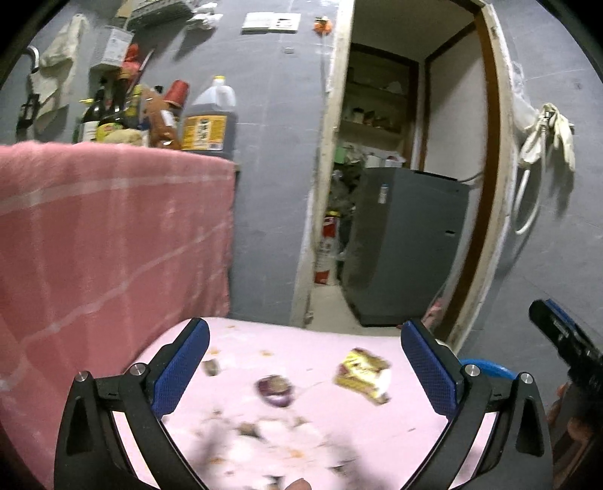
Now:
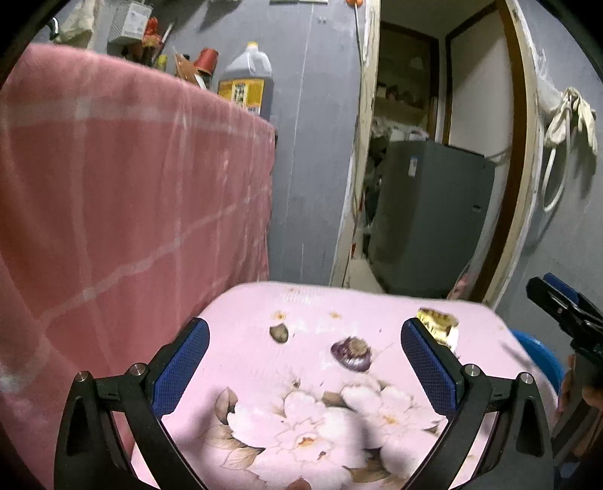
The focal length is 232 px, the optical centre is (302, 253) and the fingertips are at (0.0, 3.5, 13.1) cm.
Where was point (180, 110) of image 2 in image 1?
[117, 176]
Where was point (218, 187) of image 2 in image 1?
[163, 233]
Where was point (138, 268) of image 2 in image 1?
[90, 309]
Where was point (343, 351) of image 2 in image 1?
[263, 387]
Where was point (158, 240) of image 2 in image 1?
[106, 286]
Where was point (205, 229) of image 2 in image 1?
[152, 271]
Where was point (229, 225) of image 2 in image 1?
[179, 265]
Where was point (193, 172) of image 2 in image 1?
[135, 225]
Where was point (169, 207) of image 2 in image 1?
[113, 258]
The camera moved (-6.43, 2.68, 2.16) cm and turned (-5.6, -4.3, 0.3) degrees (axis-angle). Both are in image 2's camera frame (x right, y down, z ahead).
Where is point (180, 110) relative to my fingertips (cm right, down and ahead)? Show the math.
Same point in image 1: (117, 176)
Lens distortion: too large to triangulate
Depth by eye ≈ 14.0 cm
Right of the camera ≈ -9.8 cm
Down from the camera ≈ -11.5 cm
Offset = (right, down, depth) − fingertips = (-9.8, -11.5, 14.0) − (0.0, 3.5, 13.1) = (-9.8, -15.0, 0.9) cm
Would the fingertips close on that exact spot? no
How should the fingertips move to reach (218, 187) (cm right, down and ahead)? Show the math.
Same point in image 1: (163, 233)
Lens distortion: too large to triangulate
Depth by eye ≈ 25.6 cm
Right of the camera ≈ -10.1 cm
Down from the camera ≈ -8.0 cm
Offset = (right, down, depth) − fingertips = (-10.1, -8.0, 25.6) − (0.0, 3.5, 13.1) = (-10.1, -11.5, 12.5) cm
Would the fingertips close on that exact spot? no
